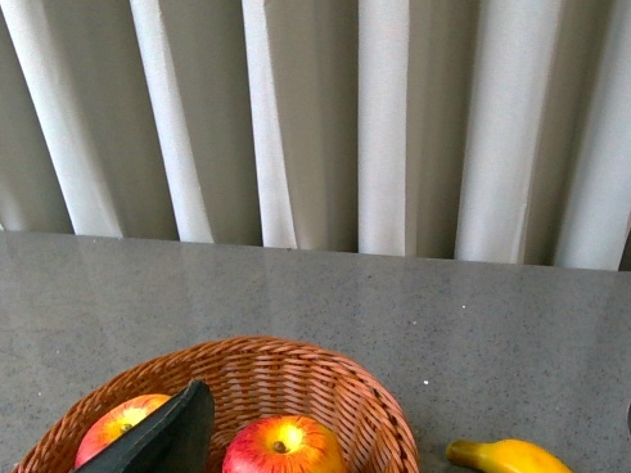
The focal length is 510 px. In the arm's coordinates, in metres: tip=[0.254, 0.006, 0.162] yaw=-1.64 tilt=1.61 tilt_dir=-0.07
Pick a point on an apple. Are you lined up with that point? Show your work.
Apple: at (283, 464)
Where the gripper would land if it went straight down: below the image
Offset right in the image ~ -0.052 m
Offset up in the image ~ 0.129 m
Image right, in the arm's axes = (cos(yaw), sin(yaw)) = (cos(-1.64), sin(-1.64)) = (-0.069, -0.998)
Image up, in the arm's axes = (-sin(yaw), cos(yaw)) = (0.998, -0.069)
Move = offset right * image right + offset up * image up = -0.052 * (-0.069, -0.998) + 0.129 * (0.998, -0.069) = (0.132, 0.043) m
Target = tip + move = (0.254, 0.006) + (0.132, 0.043) = (0.386, 0.049) m
Distance to move = sqrt(0.132**2 + 0.043**2) = 0.139 m
Lined up (within 0.02 m)? 0.139 >= 0.02, so no
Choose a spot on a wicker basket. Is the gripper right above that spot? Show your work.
Wicker basket: at (260, 377)
Where the gripper would land if it went straight down: below the image
Offset right in the image ~ -0.089 m
Offset up in the image ~ 0.246 m
Image right, in the arm's axes = (cos(yaw), sin(yaw)) = (cos(-1.64), sin(-1.64)) = (-0.069, -0.998)
Image up, in the arm's axes = (-sin(yaw), cos(yaw)) = (0.998, -0.069)
Move = offset right * image right + offset up * image up = -0.089 * (-0.069, -0.998) + 0.246 * (0.998, -0.069) = (0.252, 0.072) m
Target = tip + move = (0.254, 0.006) + (0.252, 0.072) = (0.506, 0.078) m
Distance to move = sqrt(0.252**2 + 0.072**2) = 0.262 m
Lined up (within 0.02 m)? 0.262 >= 0.02, so no
